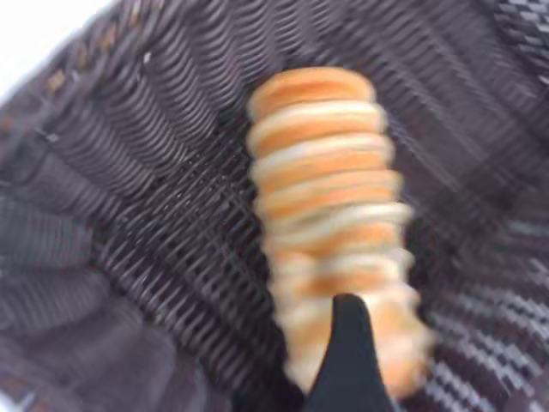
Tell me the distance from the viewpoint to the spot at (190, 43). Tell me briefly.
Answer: Relative to the camera, the spot at (190, 43) sits at a depth of 21 cm.
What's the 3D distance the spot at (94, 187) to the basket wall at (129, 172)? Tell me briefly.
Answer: Straight-line distance, the spot at (94, 187) to the basket wall at (129, 172): 2 cm.
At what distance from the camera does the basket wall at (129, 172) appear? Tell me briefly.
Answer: The estimated depth of the basket wall at (129, 172) from the camera is 26 cm.
